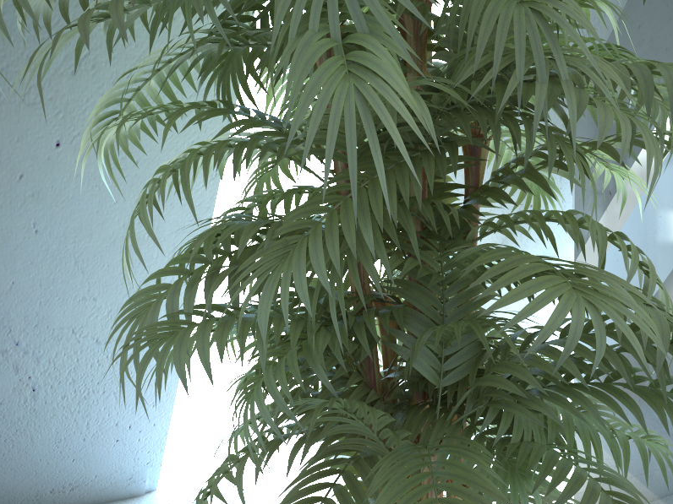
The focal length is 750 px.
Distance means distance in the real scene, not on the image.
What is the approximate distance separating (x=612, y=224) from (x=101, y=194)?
1449 millimetres

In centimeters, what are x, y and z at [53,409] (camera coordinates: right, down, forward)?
(-86, 48, 230)

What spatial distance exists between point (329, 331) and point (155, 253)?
4.01 ft

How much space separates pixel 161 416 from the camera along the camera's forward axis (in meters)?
2.54

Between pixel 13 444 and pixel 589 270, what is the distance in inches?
83.3

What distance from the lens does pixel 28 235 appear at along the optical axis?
1850 millimetres

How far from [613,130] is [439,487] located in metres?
1.71

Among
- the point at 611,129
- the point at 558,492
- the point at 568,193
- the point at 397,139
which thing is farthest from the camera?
the point at 568,193

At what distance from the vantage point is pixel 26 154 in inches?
67.2

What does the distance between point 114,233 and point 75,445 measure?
89cm

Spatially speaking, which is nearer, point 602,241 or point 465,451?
point 465,451

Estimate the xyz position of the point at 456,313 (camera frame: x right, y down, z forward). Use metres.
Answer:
(0.16, 0.08, 0.97)

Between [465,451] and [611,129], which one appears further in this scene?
[611,129]

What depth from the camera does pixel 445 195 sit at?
106cm

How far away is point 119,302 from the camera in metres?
2.12

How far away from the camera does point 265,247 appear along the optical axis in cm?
84

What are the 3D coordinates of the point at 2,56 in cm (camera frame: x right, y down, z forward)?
(-68, -40, 154)

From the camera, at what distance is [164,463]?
302 cm

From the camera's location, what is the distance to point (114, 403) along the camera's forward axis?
240 cm

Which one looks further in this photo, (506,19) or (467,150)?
(467,150)

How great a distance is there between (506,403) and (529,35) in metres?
0.45

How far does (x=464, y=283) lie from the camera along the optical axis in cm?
98

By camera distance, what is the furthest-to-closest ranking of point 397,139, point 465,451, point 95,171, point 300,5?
point 95,171
point 465,451
point 300,5
point 397,139
